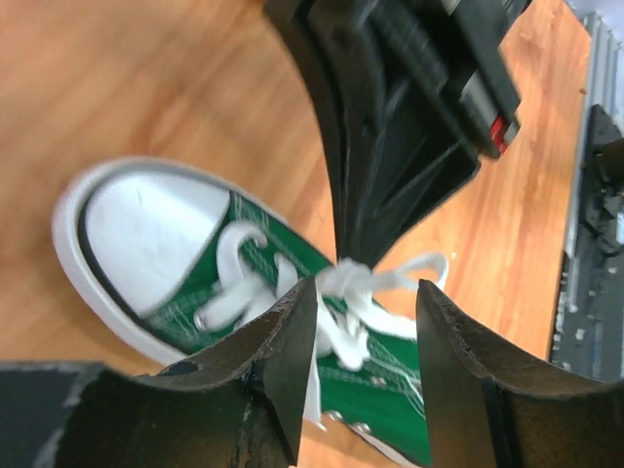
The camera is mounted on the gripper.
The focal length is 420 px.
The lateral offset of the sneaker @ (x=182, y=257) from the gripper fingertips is 3.1 inches to the left.
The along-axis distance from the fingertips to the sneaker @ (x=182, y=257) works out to 1.1 inches.
